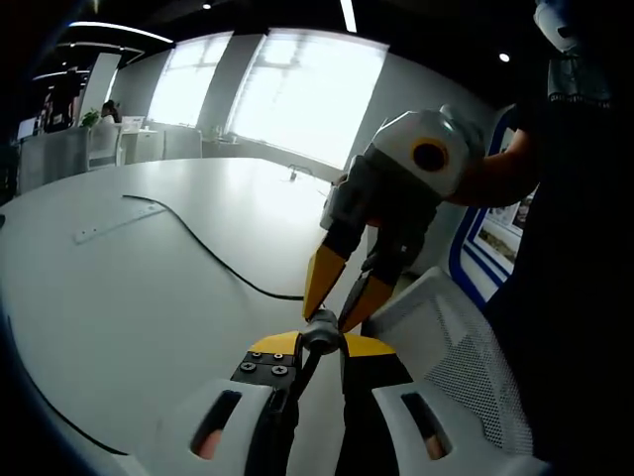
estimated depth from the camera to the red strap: no red strap in view
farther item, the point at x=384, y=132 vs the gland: the point at x=384, y=132
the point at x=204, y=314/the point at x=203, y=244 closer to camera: the point at x=204, y=314
